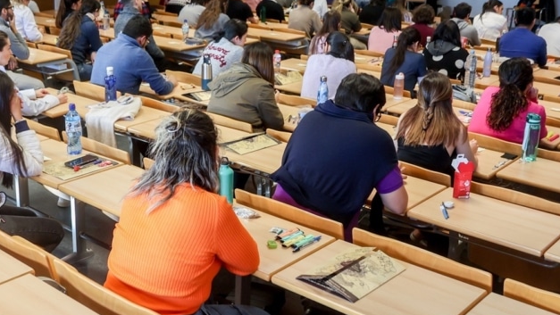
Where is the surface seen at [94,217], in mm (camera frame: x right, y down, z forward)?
(-1362, 442, 5147)

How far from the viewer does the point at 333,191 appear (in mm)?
3662

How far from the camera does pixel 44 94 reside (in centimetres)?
518

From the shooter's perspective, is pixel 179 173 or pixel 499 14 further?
pixel 499 14

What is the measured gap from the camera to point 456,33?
6.78 m

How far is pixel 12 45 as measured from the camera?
711 centimetres

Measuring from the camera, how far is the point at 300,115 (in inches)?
209

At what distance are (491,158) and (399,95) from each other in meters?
1.54

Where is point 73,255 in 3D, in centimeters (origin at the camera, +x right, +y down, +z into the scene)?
(-127, 61, 433)

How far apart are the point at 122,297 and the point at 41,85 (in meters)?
3.86

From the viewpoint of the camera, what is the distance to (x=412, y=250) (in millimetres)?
3217

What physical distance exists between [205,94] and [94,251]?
70.4 inches

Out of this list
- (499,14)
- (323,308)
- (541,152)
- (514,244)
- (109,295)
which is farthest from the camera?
(499,14)

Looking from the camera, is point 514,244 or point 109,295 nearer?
point 109,295

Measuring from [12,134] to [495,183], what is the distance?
305 cm

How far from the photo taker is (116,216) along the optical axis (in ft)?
11.8

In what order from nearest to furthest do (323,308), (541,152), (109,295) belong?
(109,295), (323,308), (541,152)

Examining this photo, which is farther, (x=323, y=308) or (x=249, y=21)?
(x=249, y=21)

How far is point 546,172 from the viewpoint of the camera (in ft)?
14.5

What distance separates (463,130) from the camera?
4.32 metres

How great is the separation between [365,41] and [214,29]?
8.42 feet

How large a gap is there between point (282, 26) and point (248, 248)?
8.01 meters

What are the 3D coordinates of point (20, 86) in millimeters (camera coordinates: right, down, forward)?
(-2113, -579, 5606)
